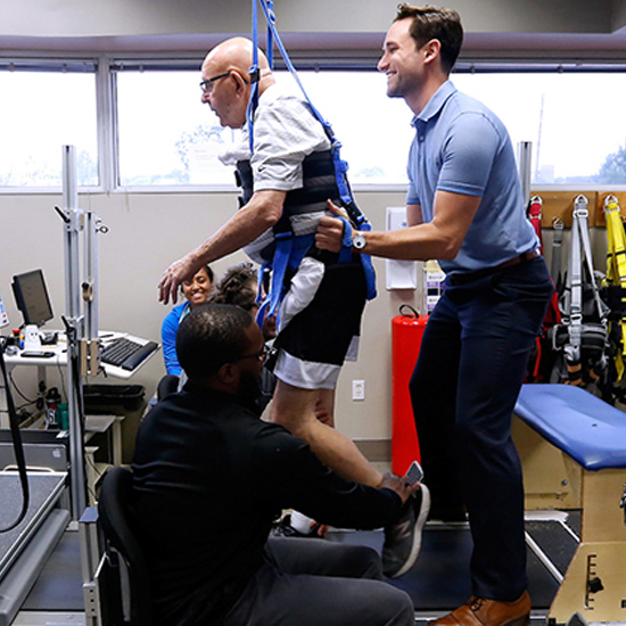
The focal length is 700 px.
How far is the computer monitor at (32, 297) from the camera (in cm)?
393.4
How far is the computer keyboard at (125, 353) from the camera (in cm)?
368.6
